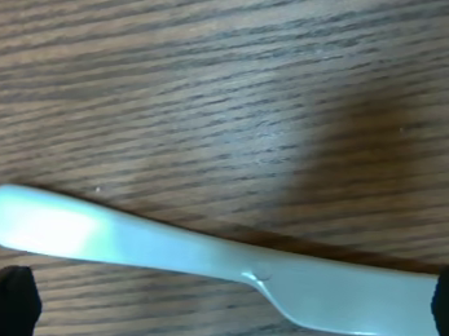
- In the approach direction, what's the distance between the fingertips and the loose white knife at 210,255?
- 3.3 cm along the approach axis.
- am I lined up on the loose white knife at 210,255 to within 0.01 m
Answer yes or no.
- no
